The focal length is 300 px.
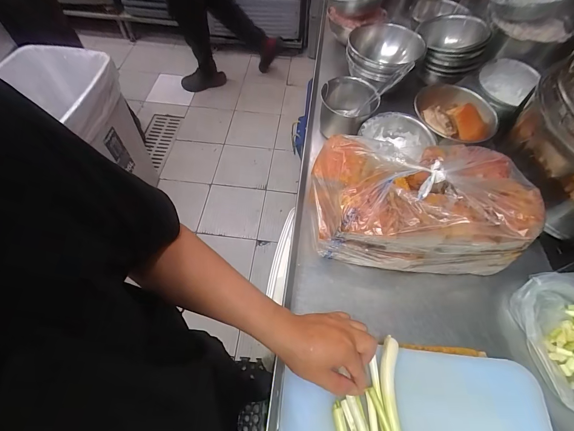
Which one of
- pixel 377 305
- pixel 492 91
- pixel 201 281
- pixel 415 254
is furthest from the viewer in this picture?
pixel 492 91

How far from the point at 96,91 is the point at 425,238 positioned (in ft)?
4.18

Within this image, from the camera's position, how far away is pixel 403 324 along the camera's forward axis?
18.47 inches

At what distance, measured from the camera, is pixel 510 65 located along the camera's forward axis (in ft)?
2.35

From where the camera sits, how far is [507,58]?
2.368ft

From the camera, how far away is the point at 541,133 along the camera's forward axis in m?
0.49

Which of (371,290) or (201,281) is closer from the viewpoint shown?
(201,281)

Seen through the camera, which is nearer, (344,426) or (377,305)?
(344,426)

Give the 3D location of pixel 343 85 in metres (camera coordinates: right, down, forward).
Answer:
(0.124, -0.285, 0.656)

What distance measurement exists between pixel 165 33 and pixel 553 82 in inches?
96.77

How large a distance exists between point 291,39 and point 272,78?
1.288ft

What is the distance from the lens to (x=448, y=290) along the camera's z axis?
51.5 centimetres

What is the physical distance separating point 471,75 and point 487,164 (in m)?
0.40

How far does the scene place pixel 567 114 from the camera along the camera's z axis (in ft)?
1.50

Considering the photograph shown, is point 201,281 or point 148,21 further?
point 148,21

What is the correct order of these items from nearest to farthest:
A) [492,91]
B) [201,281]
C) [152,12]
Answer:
[201,281], [492,91], [152,12]

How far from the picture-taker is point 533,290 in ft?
1.54

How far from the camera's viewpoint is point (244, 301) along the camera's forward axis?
1.198 feet

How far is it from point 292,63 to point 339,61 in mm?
1510

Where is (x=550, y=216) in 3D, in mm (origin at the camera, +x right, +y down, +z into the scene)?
(483, 1, 550)

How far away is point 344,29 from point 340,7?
0.08 meters

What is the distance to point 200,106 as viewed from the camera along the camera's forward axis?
2.00 m

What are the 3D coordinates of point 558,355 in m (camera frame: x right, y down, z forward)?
(0.404, 0.208, 0.446)
